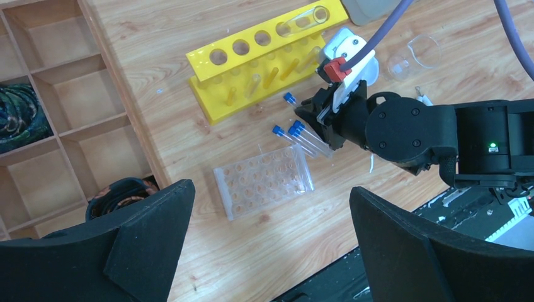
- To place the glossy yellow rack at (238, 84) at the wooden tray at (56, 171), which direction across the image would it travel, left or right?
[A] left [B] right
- [A]
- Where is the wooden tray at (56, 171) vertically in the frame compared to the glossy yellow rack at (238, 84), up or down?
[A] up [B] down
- [B]
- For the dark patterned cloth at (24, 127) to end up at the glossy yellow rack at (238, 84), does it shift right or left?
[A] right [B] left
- [A]
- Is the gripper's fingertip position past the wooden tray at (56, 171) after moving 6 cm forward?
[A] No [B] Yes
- [A]
